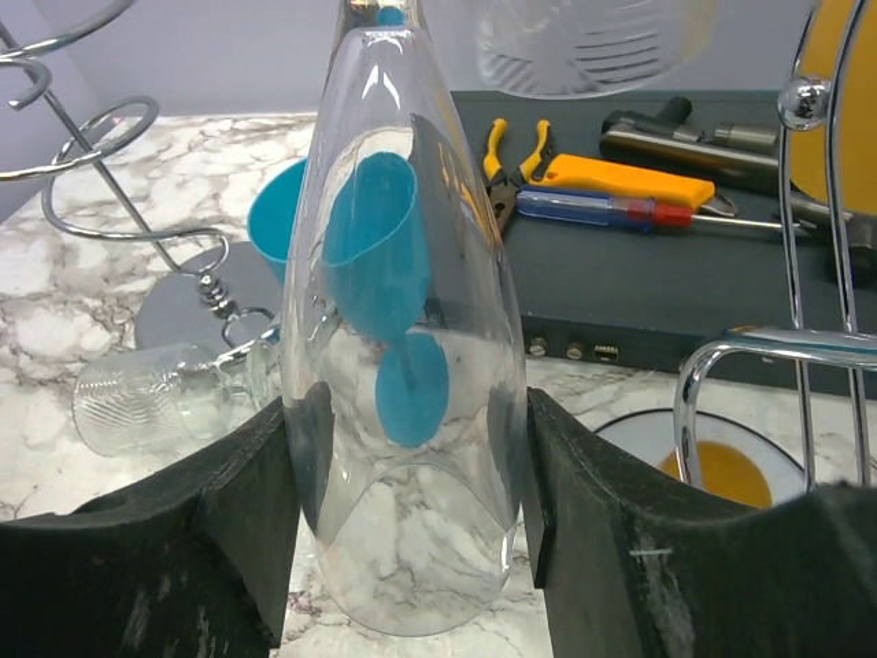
<question>Give your best guess for how wide the blue cup seen at (376, 252) is.
A. 0.037m
B. 0.018m</question>
<answer>B. 0.018m</answer>
<question>What is the distance between the camera and the rack seen at (193, 295)?
A. 0.224m
B. 0.856m
C. 0.438m
D. 1.671m</question>
<answer>C. 0.438m</answer>
<question>what length is the blue cup seen at (376, 252)
A. 0.019m
B. 0.029m</question>
<answer>B. 0.029m</answer>
<question>If you stretched a string from the screwdriver seen at (558, 204) straight to the rack seen at (193, 295), how long would it be?
A. 0.298m
B. 0.136m</question>
<answer>A. 0.298m</answer>
